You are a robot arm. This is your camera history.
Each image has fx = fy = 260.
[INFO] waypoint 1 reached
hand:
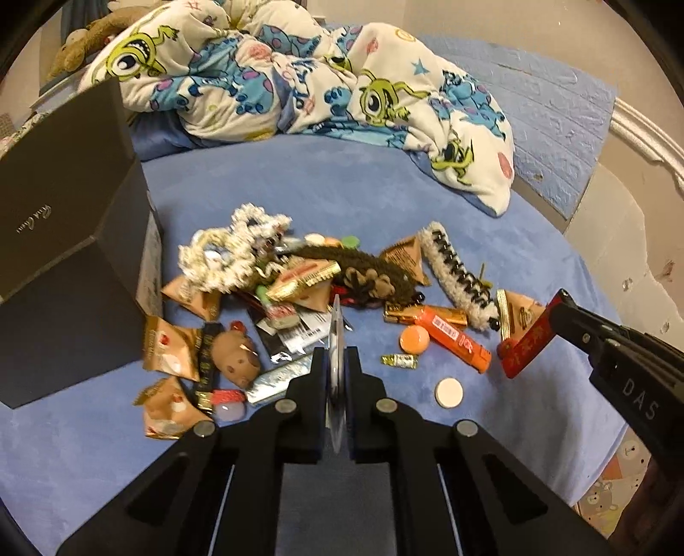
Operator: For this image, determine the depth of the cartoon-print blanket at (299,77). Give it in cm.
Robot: 51.2 cm
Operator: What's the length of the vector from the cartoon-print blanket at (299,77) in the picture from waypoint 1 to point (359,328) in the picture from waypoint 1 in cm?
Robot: 64.9 cm
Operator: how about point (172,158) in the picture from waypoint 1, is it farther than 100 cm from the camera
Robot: no
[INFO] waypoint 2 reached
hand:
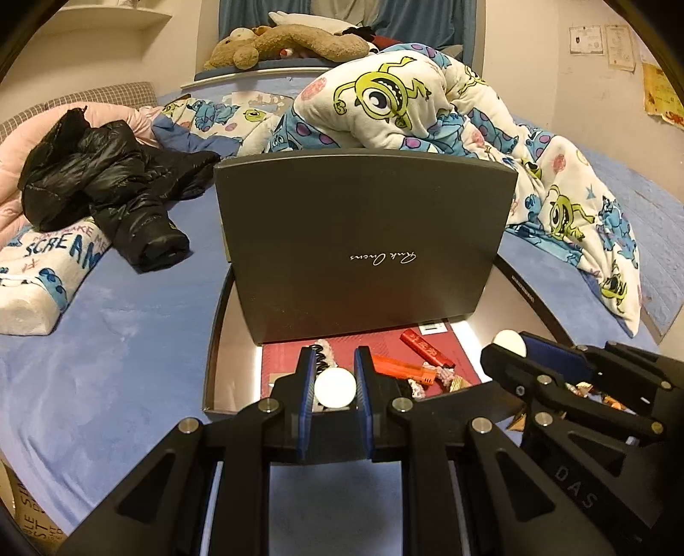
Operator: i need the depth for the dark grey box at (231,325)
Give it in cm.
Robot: 23.1 cm
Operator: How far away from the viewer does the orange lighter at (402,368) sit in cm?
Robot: 27.3 cm
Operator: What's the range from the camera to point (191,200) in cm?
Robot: 71.3 cm
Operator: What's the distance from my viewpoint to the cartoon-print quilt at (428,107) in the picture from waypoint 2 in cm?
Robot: 50.1 cm
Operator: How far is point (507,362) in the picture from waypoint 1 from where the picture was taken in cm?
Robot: 17.9 cm
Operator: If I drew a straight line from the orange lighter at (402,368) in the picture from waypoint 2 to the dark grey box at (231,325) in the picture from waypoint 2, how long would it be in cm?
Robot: 18.4 cm
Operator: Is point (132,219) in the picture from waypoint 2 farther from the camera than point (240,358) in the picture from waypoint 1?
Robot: yes
